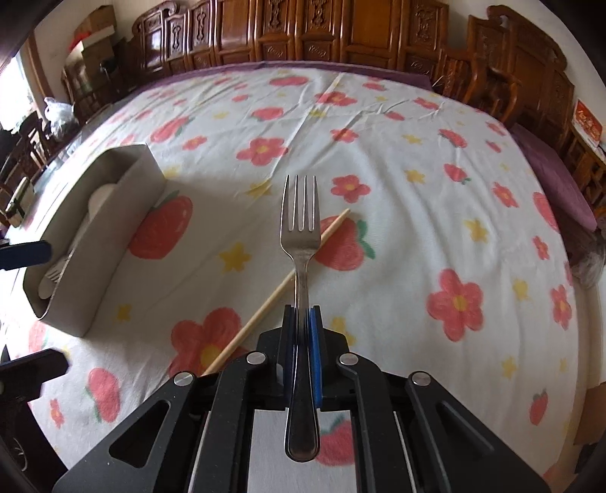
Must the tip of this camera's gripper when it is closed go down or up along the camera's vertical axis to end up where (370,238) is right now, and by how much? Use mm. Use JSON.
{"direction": "up", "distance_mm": 50}

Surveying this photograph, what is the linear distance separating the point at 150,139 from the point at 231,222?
0.28 metres

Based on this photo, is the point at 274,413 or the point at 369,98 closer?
the point at 274,413

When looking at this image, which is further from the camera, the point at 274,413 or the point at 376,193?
the point at 376,193

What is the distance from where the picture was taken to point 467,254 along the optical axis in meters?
0.16

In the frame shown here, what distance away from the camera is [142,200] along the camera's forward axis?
19.1cm

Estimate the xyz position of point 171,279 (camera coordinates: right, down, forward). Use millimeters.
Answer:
(-105, 19, 166)

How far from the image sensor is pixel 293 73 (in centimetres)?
40.1

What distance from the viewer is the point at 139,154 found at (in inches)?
7.85

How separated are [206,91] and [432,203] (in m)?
0.49

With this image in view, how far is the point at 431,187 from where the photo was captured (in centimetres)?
20.4

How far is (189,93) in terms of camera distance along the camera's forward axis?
39.4 centimetres

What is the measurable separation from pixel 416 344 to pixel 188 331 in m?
0.16

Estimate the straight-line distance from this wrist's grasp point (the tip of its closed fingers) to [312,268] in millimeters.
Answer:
46

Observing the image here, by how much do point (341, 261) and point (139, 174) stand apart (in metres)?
0.20

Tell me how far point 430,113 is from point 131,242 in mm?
465

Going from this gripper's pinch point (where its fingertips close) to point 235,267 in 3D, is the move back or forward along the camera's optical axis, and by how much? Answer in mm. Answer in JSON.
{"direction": "forward", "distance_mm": 40}

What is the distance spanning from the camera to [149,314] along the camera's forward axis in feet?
0.50

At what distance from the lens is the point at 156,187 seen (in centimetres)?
20.7

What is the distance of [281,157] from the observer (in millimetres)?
231

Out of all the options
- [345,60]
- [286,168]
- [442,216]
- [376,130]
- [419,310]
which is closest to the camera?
[419,310]

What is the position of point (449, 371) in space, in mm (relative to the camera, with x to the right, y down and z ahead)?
(100, 78, 121)

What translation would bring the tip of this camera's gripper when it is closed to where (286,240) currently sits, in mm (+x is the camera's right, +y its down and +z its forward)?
(-10, -46, 6)

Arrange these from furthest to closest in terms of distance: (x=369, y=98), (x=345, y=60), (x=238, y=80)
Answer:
(x=345, y=60) > (x=238, y=80) > (x=369, y=98)

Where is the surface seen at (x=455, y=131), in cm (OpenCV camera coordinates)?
(24.3, -19.6, 27.1)

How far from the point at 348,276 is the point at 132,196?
0.21m

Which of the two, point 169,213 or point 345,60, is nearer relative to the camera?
point 169,213
